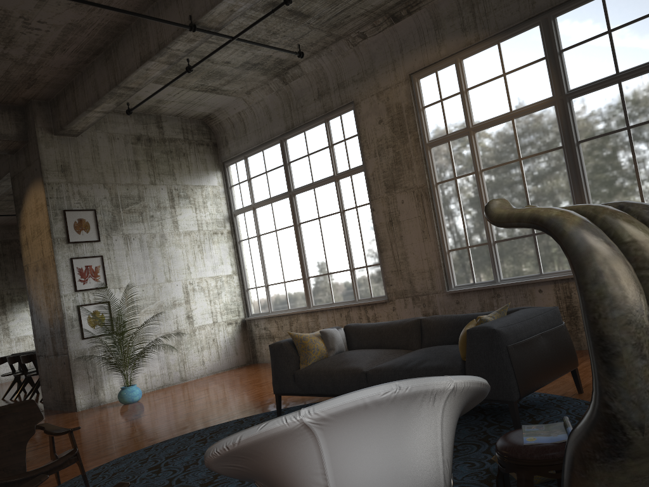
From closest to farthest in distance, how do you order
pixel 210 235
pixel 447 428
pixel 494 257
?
pixel 447 428 < pixel 494 257 < pixel 210 235

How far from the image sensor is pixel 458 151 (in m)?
8.25

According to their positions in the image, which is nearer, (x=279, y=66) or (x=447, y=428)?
(x=447, y=428)

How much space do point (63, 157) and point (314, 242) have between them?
4.63m

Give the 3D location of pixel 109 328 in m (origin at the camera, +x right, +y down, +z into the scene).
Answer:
(-3.52, 1.10, 9.21)

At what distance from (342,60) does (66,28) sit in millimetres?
4244

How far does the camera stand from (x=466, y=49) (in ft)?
26.3

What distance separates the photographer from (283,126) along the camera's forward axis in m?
10.7

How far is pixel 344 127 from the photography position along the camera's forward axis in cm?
971

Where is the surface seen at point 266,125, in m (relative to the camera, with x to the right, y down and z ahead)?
(-1.13, -2.67, 10.98)

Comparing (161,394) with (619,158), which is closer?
(619,158)

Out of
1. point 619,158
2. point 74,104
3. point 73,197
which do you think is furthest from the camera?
point 73,197

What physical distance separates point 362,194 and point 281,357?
421 centimetres

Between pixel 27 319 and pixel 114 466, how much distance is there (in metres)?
16.2

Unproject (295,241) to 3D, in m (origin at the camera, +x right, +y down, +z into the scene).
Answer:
(-0.57, -0.38, 10.81)

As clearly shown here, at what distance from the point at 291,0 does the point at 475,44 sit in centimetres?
295

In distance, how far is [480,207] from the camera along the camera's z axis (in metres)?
8.08

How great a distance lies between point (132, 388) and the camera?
9.15 meters

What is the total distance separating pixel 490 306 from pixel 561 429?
216 inches

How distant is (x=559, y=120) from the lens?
7.18 m

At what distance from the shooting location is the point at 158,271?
10.7m

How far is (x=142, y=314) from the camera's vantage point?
33.8 feet

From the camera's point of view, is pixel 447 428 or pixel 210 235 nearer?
pixel 447 428
